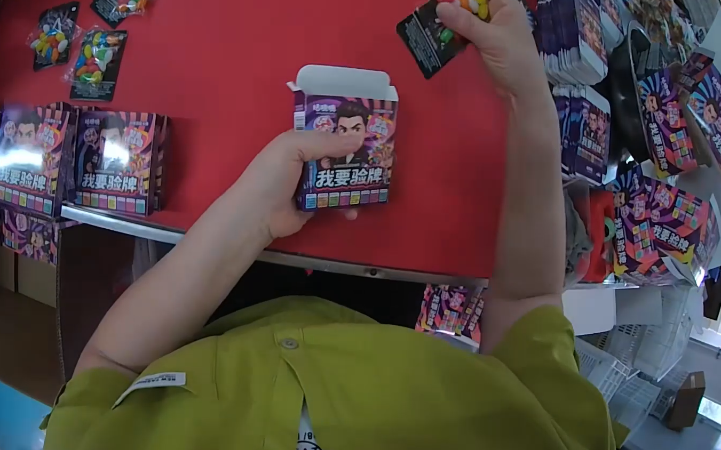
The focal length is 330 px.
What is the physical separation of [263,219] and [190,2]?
257 mm

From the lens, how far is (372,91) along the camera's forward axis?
261 millimetres

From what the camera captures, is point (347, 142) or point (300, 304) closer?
point (347, 142)

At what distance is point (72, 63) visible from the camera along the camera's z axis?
217 millimetres

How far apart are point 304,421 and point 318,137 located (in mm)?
203

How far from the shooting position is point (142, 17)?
0.797 ft

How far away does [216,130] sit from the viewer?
303 mm

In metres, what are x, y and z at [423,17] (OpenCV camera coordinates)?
(0.059, -0.165, 0.226)

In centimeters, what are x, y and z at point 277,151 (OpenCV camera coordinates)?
(-6.0, -5.4, 23.0)

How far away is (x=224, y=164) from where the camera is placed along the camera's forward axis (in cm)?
31.6

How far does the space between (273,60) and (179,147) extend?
13.9 centimetres

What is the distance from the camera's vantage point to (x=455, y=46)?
0.828ft

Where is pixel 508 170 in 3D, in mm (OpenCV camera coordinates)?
(146, -48, 295)

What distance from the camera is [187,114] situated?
0.28m

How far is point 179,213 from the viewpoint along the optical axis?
29.7 cm

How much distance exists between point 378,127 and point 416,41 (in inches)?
3.22

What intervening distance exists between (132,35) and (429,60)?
0.31m

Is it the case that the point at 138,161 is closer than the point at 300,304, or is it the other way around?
the point at 138,161

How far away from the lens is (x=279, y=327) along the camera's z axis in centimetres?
25.7

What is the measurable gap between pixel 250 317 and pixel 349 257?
0.402 ft
